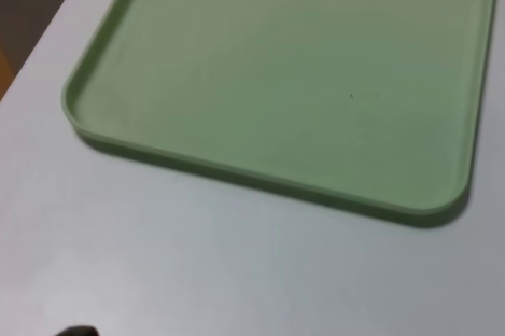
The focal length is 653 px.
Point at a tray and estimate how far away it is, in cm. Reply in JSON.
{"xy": [451, 197], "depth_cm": 40.5}
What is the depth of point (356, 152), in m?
0.422
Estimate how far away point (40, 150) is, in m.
0.407
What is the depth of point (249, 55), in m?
0.459
